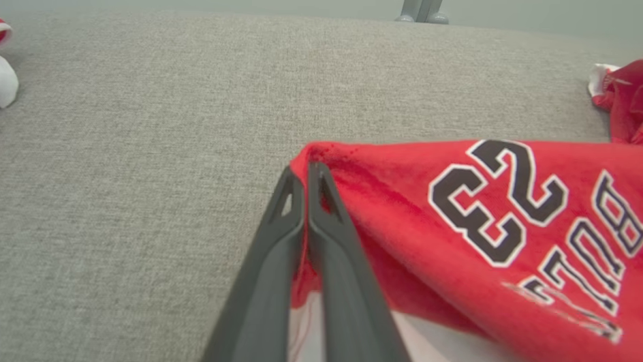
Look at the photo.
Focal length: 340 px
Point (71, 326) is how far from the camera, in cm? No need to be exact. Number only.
10
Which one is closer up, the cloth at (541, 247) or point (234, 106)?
cloth at (541, 247)
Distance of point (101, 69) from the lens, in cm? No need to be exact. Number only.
19
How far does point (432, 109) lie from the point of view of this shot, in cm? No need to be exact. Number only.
19
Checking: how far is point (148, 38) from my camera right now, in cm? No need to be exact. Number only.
22
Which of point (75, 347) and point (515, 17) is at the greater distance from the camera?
point (515, 17)
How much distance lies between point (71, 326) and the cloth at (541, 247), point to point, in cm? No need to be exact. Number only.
15
